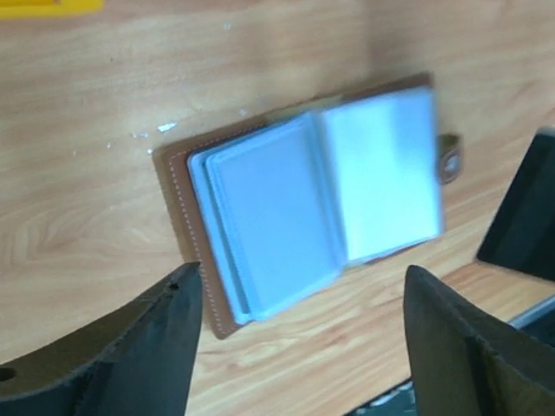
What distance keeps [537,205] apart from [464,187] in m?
0.166

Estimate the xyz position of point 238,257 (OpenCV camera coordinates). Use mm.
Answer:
(-19, 24, 266)

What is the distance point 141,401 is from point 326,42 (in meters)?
0.221

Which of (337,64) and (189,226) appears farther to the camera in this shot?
(337,64)

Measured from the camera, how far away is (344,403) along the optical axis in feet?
1.140

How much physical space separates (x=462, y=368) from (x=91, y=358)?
63 millimetres

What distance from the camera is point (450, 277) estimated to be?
0.369 meters

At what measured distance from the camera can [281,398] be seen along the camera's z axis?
0.319m

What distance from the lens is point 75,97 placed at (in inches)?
8.81

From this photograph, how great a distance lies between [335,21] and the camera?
27.4 cm

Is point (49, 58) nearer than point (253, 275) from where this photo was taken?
Yes

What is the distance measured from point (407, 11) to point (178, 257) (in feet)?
0.603

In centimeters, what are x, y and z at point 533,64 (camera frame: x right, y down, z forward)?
(17.8, -10.0, 35.8)

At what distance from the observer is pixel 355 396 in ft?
1.154

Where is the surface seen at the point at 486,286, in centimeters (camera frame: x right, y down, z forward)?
(15.9, 6.0, 39.4)

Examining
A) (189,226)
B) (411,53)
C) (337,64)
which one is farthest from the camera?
(411,53)

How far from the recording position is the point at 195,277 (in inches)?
5.53

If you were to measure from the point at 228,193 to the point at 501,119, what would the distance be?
21.0 cm

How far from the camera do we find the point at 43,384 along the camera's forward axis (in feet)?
0.224

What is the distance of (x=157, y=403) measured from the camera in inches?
4.17

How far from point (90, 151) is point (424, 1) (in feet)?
0.657

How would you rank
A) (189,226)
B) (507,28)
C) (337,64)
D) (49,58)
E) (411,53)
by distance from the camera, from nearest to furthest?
(49,58), (189,226), (337,64), (411,53), (507,28)
